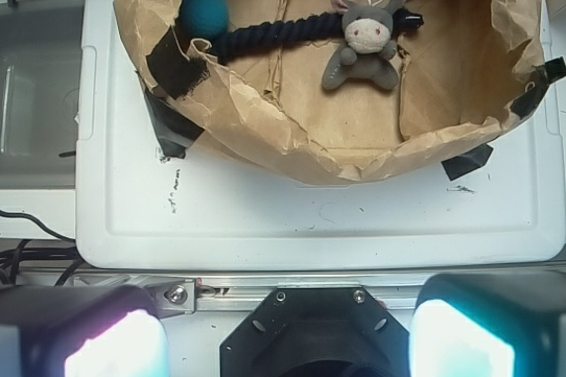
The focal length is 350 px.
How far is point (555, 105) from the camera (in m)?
0.29
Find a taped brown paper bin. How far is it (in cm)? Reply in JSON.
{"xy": [474, 73], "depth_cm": 26.2}
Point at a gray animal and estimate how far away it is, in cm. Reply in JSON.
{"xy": [366, 50], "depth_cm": 24.8}
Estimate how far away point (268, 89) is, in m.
0.28
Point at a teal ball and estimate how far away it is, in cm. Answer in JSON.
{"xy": [203, 14], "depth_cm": 25.8}
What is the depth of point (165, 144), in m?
0.28
